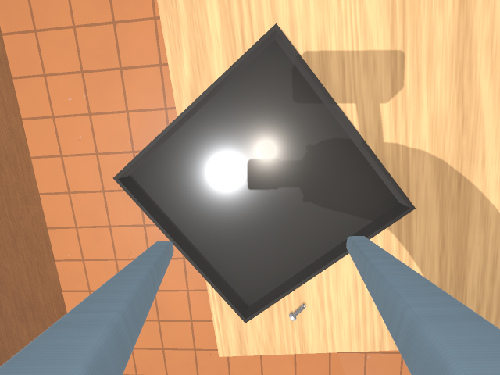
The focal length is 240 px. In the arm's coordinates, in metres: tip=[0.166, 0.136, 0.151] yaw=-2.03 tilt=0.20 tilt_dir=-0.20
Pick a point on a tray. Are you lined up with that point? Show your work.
Tray: pixel (263, 180)
Spot straight below the gripper: (264, 185)
Gap right in the picture ≈ 0.000 m
Gap up in the picture ≈ 0.005 m
Picture right, in the arm's axes = (cos(yaw), sin(yaw)) = (cos(-2.03), sin(-2.03)) = (-0.443, -0.896)
Picture up, in the arm's axes = (-sin(yaw), cos(yaw)) = (0.896, -0.443)
Move = gap right · picture right + gap up · picture up = 0.000 · (-0.443, -0.896) + 0.005 · (0.896, -0.443) = (0.004, -0.002) m
Target = tip + move = (0.166, 0.136) + (0.004, -0.002) = (0.170, 0.134) m
Length of the move = √(0.004² + (-0.002)²) = 0.004 m
Lined up (within 0.02 m)? 0.004 < 0.02, so yes
